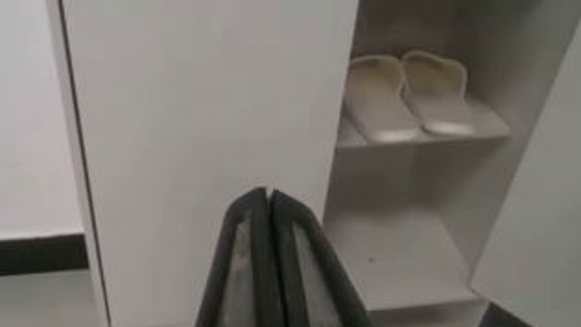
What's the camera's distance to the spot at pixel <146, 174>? ~593 mm.
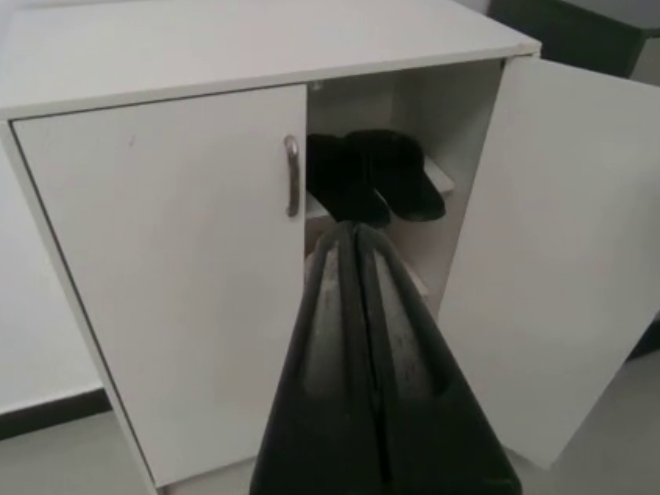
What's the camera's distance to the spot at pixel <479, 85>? ~639 mm.
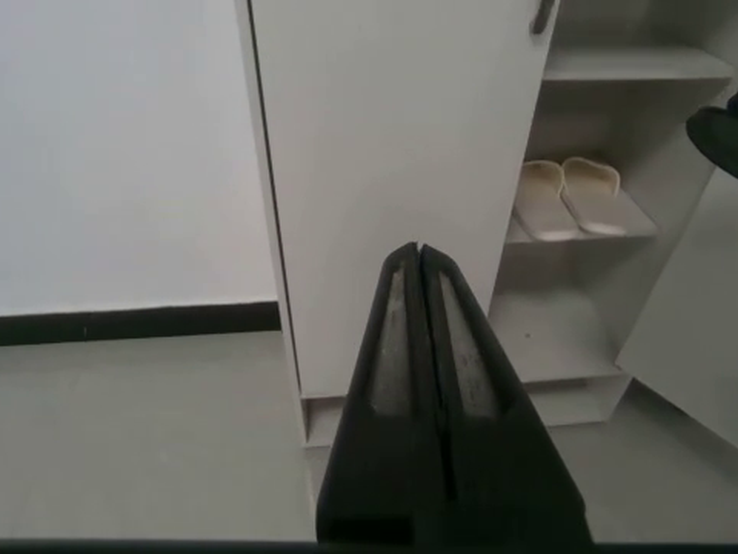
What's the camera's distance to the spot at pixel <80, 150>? ~731 mm.
